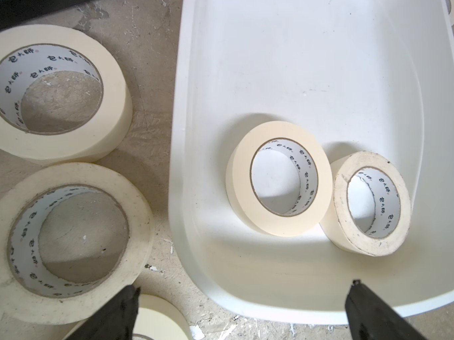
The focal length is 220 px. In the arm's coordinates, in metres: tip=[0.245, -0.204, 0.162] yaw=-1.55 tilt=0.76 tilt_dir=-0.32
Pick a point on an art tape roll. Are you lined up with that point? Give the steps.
Art tape roll: pixel (28, 52)
Where the gripper would land if lowered vertically: (218, 270)
Error right in the picture ≈ -0.165 m
Error up in the picture ≈ 0.168 m
Picture right, in the arm's axes = (cos(yaw), sin(yaw)) = (cos(-1.55), sin(-1.55)) = (0.021, -1.000)
Picture up, in the arm's axes = (-sin(yaw), cos(yaw)) = (1.000, 0.021)
Move = error right * picture right + error up * picture up = -0.165 * (0.021, -1.000) + 0.168 * (1.000, 0.021) = (0.165, 0.169) m
Goal = tip + move = (0.245, -0.204) + (0.165, 0.169) = (0.410, -0.035) m
Length of the move = sqrt(0.165^2 + 0.169^2) = 0.236 m
Lined up (within 0.02 m)? 0.236 >= 0.02, so no
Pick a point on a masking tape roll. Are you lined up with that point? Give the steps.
Masking tape roll: pixel (280, 136)
Where the gripper would land if lowered vertically: (218, 270)
Error right in the picture ≈ 0.072 m
Error up in the picture ≈ 0.120 m
Picture right, in the arm's axes = (cos(yaw), sin(yaw)) = (cos(-1.55), sin(-1.55)) = (0.021, -1.000)
Picture up, in the arm's axes = (-sin(yaw), cos(yaw)) = (1.000, 0.021)
Move = error right * picture right + error up * picture up = 0.072 * (0.021, -1.000) + 0.120 * (1.000, 0.021) = (0.122, -0.069) m
Goal = tip + move = (0.245, -0.204) + (0.122, -0.069) = (0.367, -0.273) m
Length of the move = sqrt(0.122^2 + (-0.069)^2) = 0.140 m
Lined up (within 0.02 m)? 0.140 >= 0.02, so no
